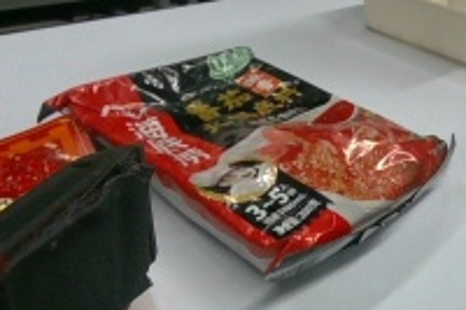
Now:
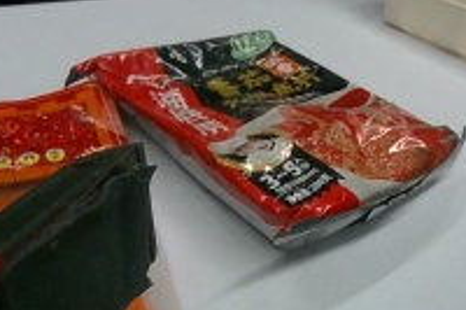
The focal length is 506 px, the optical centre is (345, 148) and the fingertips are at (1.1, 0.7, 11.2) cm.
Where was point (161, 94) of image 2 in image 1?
[138, 124]
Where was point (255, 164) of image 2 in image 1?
[239, 195]
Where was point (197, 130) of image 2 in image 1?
[178, 160]
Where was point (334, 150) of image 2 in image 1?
[320, 172]
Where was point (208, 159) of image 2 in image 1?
[190, 192]
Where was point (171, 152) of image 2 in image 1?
[152, 185]
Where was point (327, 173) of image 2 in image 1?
[315, 198]
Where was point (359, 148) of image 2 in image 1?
[347, 166]
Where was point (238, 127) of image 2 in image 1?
[221, 153]
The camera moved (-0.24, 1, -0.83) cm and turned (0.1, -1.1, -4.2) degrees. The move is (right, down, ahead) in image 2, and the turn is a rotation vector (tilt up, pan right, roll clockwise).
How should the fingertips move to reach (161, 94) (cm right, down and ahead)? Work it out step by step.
In image 1: (138, 124)
Lens distortion: small
Corrected for the turn = (138, 124) rotated by (-0.1, 1.1, 4.2) degrees = (152, 110)
Shift in y = 110 - 94 = 16 px
Pixels from centre = 110 - 148 = -38 px
Depth = (focal length * move down - pixels from centre * move ahead) / shift = (506 * 1 - (-38) * (-0.83)) / 16 = (506 - 31.54) / 16 = 474.46 / 16 = 29.7 cm
Right of the camera = (x - centre x) * depth / focal length = (161 - 345) * 29.7 / 506 = -10.8 cm
Down from the camera = (y - centre y) * depth / focal length = (94 - 148) * 29.7 / 506 = -3.2 cm
Offset = (right, down, depth) - fingertips = (-10.8, -3.2, 29.7) - (1.1, 0.7, 11.2) = (-11.9, -3.9, 18.5) cm
Between the fingers? no
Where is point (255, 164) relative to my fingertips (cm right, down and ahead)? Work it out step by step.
In image 1: (239, 195)
Lens distortion: small
Corrected for the turn = (239, 195) rotated by (-0.1, 1.1, 4.2) degrees = (246, 188)
Shift in y = 188 - 164 = 24 px
Pixels from centre = 188 - 148 = 40 px
Depth = (focal length * move down - pixels from centre * move ahead) / shift = (506 * 1 - 40 * (-0.83)) / 24 = (506 - (-33.2)) / 24 = 539.2 / 24 = 22.5 cm
Right of the camera = (x - centre x) * depth / focal length = (255 - 345) * 22.5 / 506 = -4.0 cm
Down from the camera = (y - centre y) * depth / focal length = (164 - 148) * 22.5 / 506 = 0.7 cm
Offset = (right, down, depth) - fingertips = (-4.0, 0.7, 22.5) - (1.1, 0.7, 11.2) = (-5.1, 0.0, 11.3) cm
Between the fingers? no
